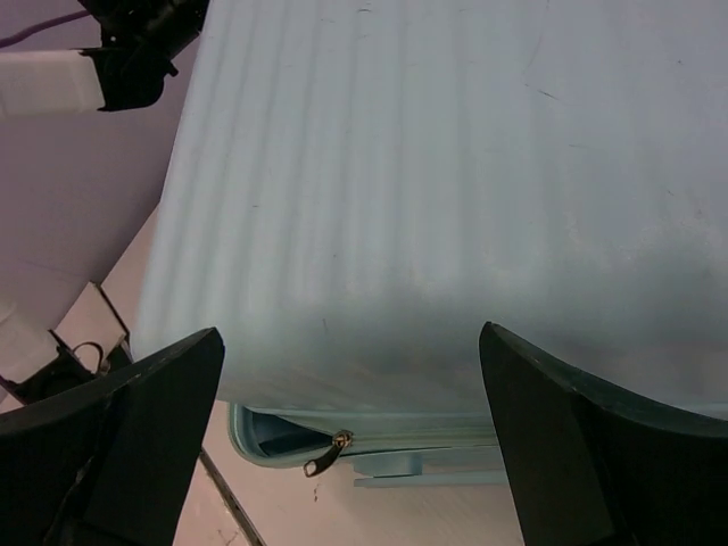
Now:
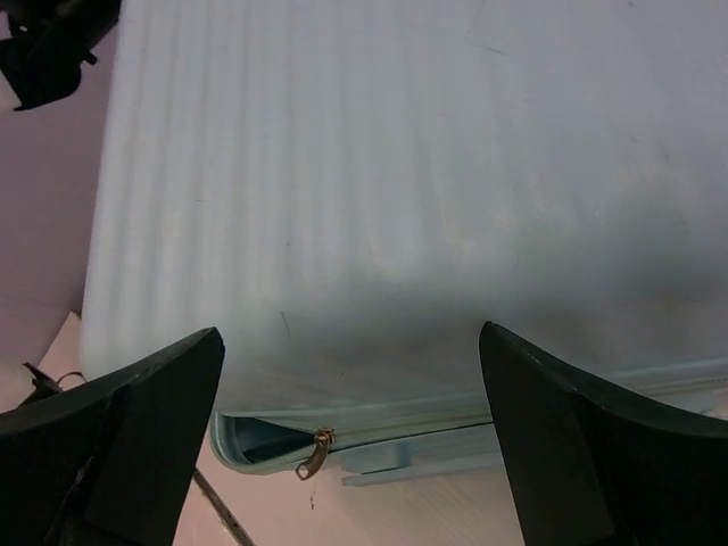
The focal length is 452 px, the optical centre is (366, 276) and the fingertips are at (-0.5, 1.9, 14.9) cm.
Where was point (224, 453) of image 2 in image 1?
[241, 443]
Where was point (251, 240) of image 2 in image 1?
[297, 245]
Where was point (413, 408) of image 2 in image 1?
[433, 422]
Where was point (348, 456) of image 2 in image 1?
[362, 460]
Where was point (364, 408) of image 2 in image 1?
[386, 417]
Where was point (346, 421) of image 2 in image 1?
[365, 427]
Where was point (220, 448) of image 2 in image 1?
[237, 438]
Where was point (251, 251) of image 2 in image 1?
[296, 256]
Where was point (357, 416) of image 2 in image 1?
[377, 424]
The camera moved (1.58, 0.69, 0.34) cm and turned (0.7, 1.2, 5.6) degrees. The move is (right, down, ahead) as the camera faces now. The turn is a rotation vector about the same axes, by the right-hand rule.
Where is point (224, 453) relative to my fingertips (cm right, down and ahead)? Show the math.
Match in image 1: (241, 443)
Lens distortion: small
Corrected for the turn = (241, 443) rotated by (-0.7, -1.2, -5.6) degrees = (248, 462)
Disparity in x = 248 - 224 = 24 px
Pixels from centre = 248 - 366 = -118 px
Depth = (focal length * move right - pixels from centre * move ahead) / disparity = (452 * 1.58 - (-118) * 0.34) / 24 = (714.16 - (-40.12)) / 24 = 754.28 / 24 = 31.4 cm
Right of the camera = (x - centre x) * depth / focal length = (224 - 366) * 31.4 / 452 = -9.9 cm
Down from the camera = (y - centre y) * depth / focal length = (453 - 276) * 31.4 / 452 = 12.3 cm
From the fingertips = (right, down, depth) - fingertips = (-9.9, 12.3, 31.4) - (-0.5, 1.9, 14.9) = (-9.4, 10.4, 16.5) cm
Would the fingertips close on that exact spot? no
